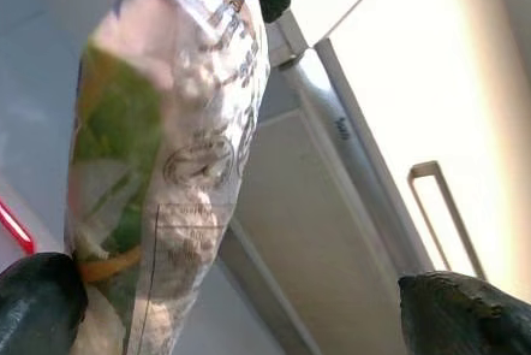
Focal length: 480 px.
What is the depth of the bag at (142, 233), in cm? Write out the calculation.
Real size ≈ 2.8 cm
Edge pixels: (67, 214), (217, 253)
Size in pixels = √((217 − 67)² + (253 − 214)²) = 155 px
Depth = focal length × real size ÷ size in pixels = 480 × 2.8 ÷ 155 = 8.7 cm
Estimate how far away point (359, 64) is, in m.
0.478
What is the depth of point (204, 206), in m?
0.082
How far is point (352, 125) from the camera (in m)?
0.506
